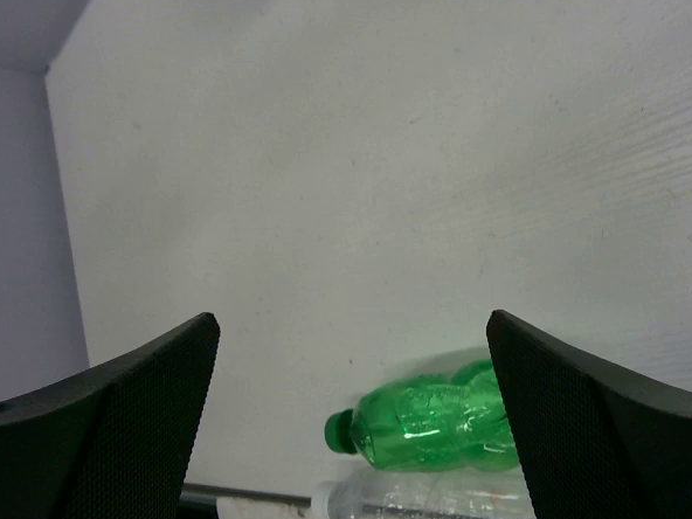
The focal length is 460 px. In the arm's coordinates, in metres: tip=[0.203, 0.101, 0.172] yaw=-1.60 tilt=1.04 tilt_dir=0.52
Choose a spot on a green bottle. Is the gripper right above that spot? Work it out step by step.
Green bottle: at (430, 420)
Spot straight below the gripper: (541, 273)
Error right in the picture ≈ -0.046 m
Error up in the picture ≈ -0.087 m
Picture right, in the arm's axes = (cos(yaw), sin(yaw)) = (cos(-1.60), sin(-1.60)) = (-0.029, -1.000)
Picture up, in the arm's axes = (-sin(yaw), cos(yaw)) = (1.000, -0.029)
Move = error right × picture right + error up × picture up = -0.046 × (-0.029, -1.000) + (-0.087) × (1.000, -0.029) = (-0.086, 0.049) m
Goal = tip + move = (0.203, 0.101) + (-0.086, 0.049) = (0.117, 0.150) m
Distance to move = √((-0.086)² + 0.049²) = 0.099 m
Lined up (within 0.02 m)? 0.099 ≥ 0.02, so no
